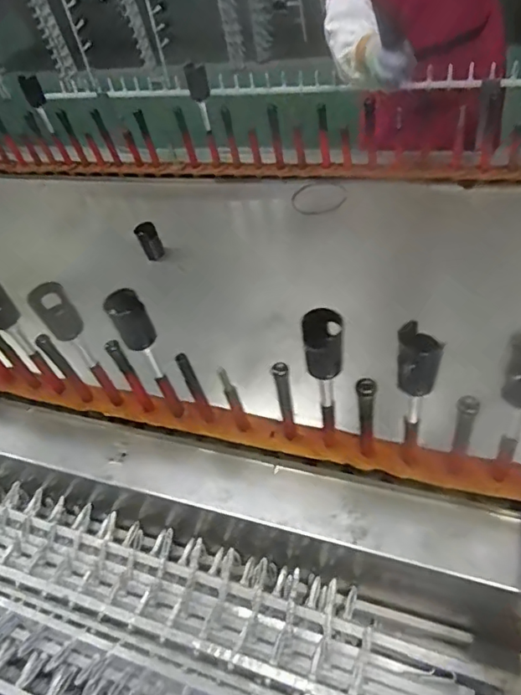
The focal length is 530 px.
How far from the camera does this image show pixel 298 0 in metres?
2.386

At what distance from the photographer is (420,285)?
1.011 metres

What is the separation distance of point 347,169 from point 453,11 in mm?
508

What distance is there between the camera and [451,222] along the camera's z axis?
0.966m

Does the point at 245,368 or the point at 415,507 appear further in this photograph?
the point at 245,368

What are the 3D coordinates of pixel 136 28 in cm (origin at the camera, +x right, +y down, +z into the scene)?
(-54.4, -139.5, 228.2)

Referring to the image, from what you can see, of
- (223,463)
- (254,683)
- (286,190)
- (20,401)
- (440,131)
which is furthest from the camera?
(440,131)

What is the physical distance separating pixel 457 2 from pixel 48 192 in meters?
1.074

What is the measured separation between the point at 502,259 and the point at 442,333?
173 mm

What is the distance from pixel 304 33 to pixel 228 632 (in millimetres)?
2598

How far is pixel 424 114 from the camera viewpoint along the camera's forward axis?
1.271 m

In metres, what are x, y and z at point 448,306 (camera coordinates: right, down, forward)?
(0.362, -0.078, 1.012)

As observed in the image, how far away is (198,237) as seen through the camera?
1170 millimetres

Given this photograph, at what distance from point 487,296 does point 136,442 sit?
689 millimetres

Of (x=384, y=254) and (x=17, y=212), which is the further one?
(x=17, y=212)

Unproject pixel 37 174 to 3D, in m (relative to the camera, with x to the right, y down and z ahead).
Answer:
(-0.582, -0.451, 1.371)

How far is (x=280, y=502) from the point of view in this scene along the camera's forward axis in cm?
67.7

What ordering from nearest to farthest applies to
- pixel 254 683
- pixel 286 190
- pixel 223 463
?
1. pixel 254 683
2. pixel 223 463
3. pixel 286 190

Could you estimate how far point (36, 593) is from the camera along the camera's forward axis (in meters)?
0.727

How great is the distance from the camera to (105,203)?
1.247 metres

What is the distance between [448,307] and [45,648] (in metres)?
0.851

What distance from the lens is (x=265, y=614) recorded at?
2.242 ft

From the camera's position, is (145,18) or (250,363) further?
(145,18)
